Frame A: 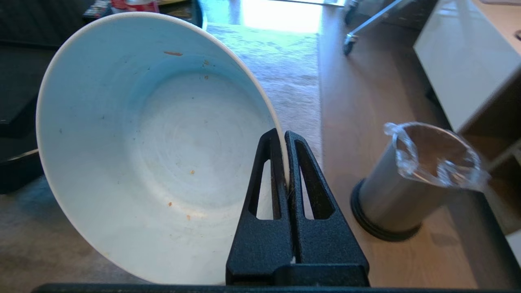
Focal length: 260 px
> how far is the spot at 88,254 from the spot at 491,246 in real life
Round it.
123 centimeters
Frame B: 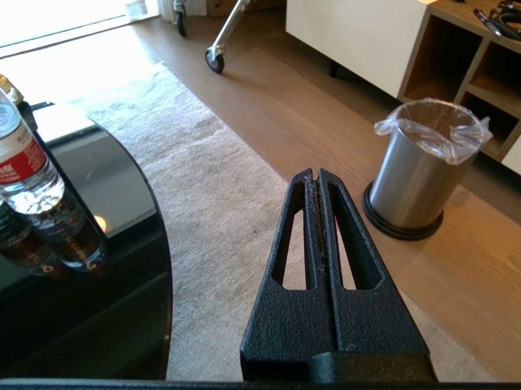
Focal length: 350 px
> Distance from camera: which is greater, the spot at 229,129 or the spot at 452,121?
the spot at 229,129
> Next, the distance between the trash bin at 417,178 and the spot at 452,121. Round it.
17 centimeters
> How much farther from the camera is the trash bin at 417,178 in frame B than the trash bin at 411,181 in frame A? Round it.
14 centimeters
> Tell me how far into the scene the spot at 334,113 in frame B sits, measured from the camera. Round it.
131 centimeters
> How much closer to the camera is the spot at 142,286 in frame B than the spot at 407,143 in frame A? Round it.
26 centimeters
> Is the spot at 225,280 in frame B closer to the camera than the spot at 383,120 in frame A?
yes
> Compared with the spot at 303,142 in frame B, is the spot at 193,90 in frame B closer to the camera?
no
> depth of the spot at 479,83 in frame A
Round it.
89 centimeters
